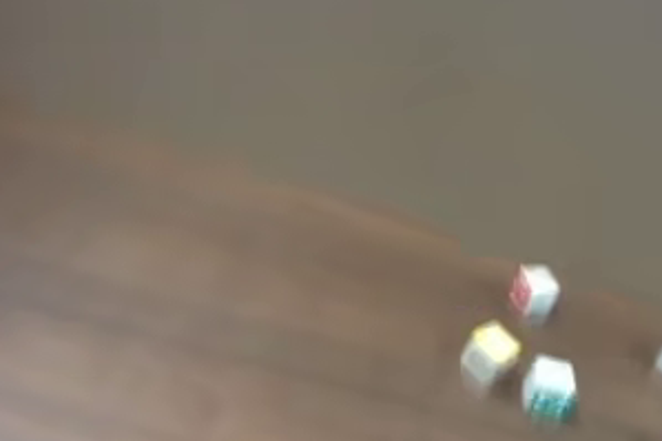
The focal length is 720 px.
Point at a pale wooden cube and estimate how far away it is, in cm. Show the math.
Pixel: (534, 291)
Endpoints: (523, 320), (544, 267)
Size in pixels = sqrt((544 - 523)**2 + (320 - 267)**2) = 57 px
True size ~ 5.1 cm
Distance = focal length * true size / size in pixels = 720 * 5.1 / 57 = 64.4 cm
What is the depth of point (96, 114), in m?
0.69
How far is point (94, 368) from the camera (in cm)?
46.8
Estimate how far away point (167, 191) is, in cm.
64.0
